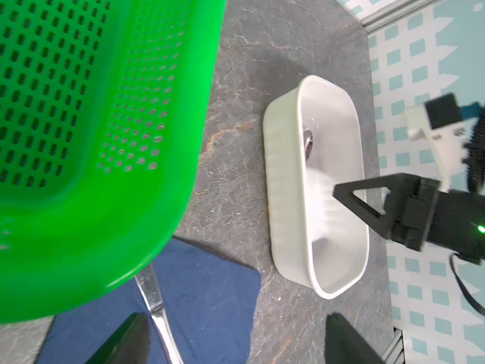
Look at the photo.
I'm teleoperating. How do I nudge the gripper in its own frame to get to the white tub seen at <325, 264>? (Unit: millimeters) In the gripper's frame, the offset from the fingertips to the white tub seen at <325, 264> is 138 millimeters right, 181 millimeters down and 224 millimeters forward.
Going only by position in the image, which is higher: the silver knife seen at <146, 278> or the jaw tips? The silver knife seen at <146, 278> is higher in the image.
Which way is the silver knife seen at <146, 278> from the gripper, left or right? Measured against the claw, the silver knife seen at <146, 278> lies left.
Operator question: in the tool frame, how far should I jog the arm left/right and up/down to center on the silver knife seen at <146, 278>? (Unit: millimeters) To line the gripper up with the silver knife seen at <146, 278> in its own frame, it should move 72 millimeters left and 73 millimeters down.
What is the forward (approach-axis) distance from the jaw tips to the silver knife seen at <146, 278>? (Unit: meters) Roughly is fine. Moving straight along its axis, the tool tip reaches the level of the silver knife seen at <146, 278> after 0.09 meters.
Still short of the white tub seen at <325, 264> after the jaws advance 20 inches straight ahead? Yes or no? no
